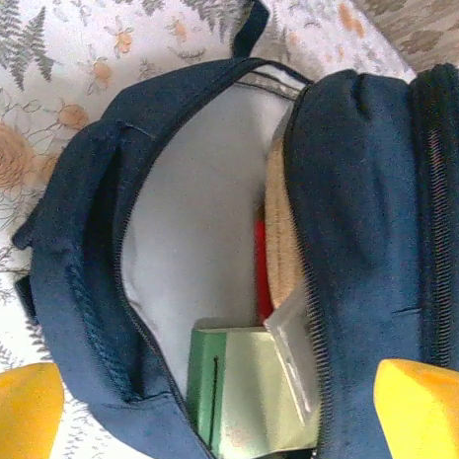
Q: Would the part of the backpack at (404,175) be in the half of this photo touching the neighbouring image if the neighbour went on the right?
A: Yes.
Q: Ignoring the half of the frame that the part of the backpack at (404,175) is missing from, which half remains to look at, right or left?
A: Right.
